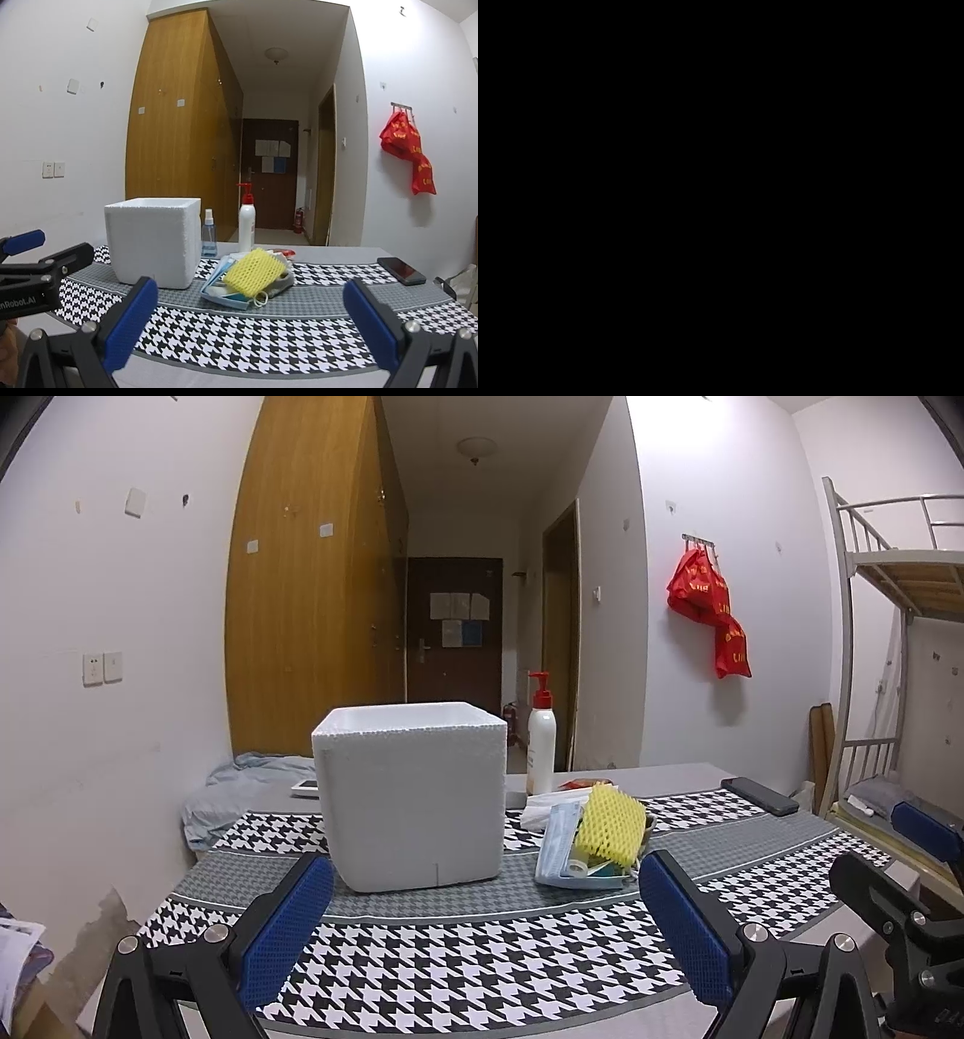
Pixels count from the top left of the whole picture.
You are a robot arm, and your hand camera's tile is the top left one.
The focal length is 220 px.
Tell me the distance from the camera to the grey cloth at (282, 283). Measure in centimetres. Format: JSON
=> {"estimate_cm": 37.8}
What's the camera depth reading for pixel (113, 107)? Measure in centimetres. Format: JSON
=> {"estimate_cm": 142.4}
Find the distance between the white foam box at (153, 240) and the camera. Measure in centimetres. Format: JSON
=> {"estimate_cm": 37.9}
